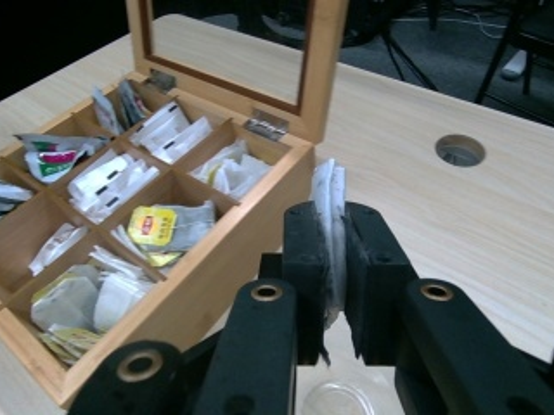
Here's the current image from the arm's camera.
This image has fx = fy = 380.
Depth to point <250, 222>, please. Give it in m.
The camera is 0.266 m from point <250, 222>.
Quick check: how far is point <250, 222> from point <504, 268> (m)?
Around 0.204 m.
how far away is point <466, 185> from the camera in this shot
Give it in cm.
Looks like 34.9 cm.
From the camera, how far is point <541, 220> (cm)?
Maybe 31.3 cm.
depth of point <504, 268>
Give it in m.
0.289 m from the camera.
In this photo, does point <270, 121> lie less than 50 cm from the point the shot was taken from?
yep
